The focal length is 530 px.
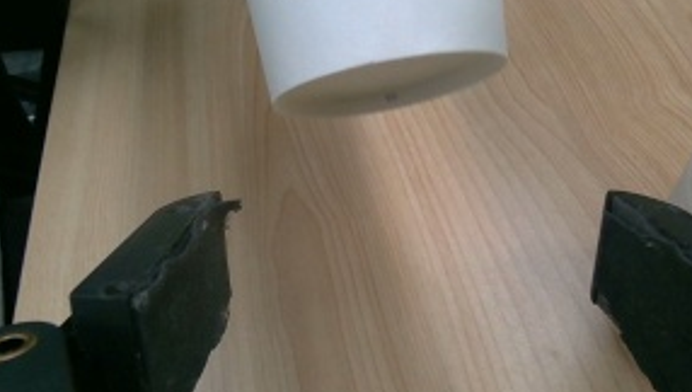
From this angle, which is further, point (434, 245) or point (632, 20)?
point (632, 20)

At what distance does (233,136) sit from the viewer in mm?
270

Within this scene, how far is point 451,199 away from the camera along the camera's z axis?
22.7 centimetres

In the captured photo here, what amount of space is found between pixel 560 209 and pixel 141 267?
18.3 cm

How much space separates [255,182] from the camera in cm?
25.0

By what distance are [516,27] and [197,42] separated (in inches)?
7.36

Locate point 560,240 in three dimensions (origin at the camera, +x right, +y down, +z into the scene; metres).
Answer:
(0.086, 0.018, 0.207)

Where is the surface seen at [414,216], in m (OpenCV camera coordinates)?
(0.030, 0.009, 0.225)

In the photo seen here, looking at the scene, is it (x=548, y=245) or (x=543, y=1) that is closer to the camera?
(x=548, y=245)

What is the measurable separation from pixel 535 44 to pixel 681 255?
228 millimetres

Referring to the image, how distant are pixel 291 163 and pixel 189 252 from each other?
0.17 m

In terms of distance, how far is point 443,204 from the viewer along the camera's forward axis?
0.23 meters

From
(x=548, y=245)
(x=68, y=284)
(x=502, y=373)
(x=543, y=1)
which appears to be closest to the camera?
(x=502, y=373)

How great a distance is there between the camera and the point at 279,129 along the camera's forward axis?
26.8 cm

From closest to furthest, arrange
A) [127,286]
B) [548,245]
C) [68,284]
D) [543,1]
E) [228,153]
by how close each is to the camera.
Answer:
[127,286]
[548,245]
[68,284]
[228,153]
[543,1]

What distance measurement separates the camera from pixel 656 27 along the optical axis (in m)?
0.27

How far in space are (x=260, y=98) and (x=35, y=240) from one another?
128 millimetres

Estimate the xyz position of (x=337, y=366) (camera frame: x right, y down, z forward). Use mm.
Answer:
(-3, 63, 194)

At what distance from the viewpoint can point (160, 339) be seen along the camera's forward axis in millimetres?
74

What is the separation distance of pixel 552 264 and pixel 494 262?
0.02m

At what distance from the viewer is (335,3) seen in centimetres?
9.0

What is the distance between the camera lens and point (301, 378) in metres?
0.19

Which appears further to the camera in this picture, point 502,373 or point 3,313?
point 3,313
